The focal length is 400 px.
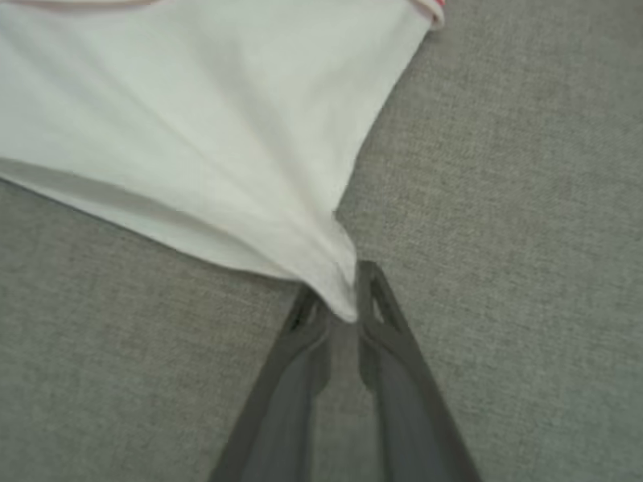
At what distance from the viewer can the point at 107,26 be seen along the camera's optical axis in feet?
0.397

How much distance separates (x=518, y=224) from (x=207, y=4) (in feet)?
0.366

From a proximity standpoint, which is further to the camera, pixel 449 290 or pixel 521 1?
pixel 521 1

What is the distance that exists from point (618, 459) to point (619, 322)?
1.40 inches

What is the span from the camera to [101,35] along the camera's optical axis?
120mm

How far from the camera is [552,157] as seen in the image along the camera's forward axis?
4.66 inches

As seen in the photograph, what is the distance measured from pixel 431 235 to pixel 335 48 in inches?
2.32

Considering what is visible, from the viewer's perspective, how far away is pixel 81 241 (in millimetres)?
112

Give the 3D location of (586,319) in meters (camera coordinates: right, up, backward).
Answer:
(0.073, -0.022, -0.107)

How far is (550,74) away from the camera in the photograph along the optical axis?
127 millimetres

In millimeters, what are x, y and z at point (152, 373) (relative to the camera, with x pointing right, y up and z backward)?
(-45, -35, -105)

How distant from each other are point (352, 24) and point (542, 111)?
65 mm

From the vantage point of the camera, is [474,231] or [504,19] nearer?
[474,231]

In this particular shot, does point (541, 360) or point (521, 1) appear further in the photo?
point (521, 1)

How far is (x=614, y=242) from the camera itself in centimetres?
11.2

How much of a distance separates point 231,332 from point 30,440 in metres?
0.061

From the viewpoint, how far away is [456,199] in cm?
11.4

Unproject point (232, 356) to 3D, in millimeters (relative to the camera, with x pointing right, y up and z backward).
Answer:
(-23, -30, -105)

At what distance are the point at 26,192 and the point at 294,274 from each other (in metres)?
0.083

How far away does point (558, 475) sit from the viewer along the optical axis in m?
0.099

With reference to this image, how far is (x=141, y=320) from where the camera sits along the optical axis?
0.107 m
